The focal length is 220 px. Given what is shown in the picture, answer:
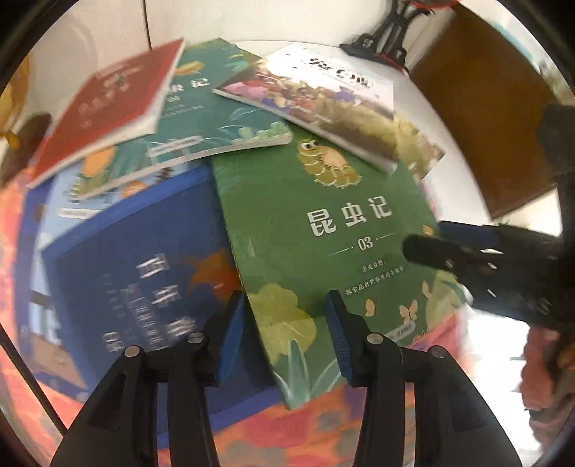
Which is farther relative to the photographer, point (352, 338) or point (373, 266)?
point (373, 266)

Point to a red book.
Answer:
(115, 104)

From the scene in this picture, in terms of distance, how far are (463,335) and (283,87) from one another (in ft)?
1.01

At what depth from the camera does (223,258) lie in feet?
0.43

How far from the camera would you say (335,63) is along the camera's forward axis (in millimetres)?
233

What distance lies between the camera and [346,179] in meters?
0.15

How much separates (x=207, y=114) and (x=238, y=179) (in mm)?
63

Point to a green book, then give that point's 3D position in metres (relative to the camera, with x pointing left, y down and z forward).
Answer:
(323, 234), at (-0.025, -0.004, 0.138)

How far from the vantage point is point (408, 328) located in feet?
0.42

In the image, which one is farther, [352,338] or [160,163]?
[160,163]

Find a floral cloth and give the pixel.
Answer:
(288, 431)

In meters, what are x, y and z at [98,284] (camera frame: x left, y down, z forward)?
(0.120, 0.029, 0.102)

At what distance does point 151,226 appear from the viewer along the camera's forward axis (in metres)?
0.12

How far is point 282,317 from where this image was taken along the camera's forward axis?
4.62 inches

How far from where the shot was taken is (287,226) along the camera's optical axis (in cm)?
13.5

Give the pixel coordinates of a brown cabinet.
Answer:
[485,108]

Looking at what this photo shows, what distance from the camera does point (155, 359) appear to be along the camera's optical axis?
63 millimetres

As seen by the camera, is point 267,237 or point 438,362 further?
point 267,237

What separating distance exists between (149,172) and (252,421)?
0.18 meters

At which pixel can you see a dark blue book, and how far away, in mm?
(144,280), 113 mm

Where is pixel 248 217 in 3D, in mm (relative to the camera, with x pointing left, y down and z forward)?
(22, -14, 133)

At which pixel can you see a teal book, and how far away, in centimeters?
(216, 119), 14.2 centimeters

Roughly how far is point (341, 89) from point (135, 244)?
0.24 metres
